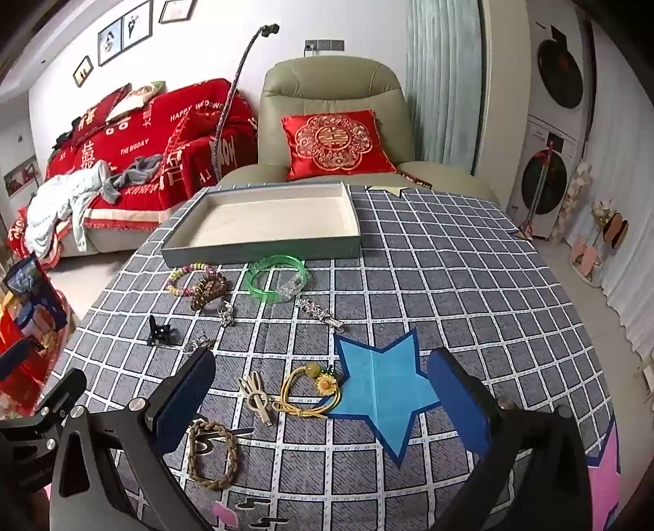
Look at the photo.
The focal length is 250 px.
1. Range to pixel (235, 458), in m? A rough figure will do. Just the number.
0.15
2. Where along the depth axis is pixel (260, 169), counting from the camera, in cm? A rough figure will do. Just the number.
86
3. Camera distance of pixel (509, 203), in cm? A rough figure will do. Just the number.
100
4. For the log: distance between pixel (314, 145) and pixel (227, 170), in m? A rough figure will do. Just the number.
0.51
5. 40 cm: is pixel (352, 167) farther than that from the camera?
yes
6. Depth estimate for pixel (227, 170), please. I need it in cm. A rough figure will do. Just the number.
112
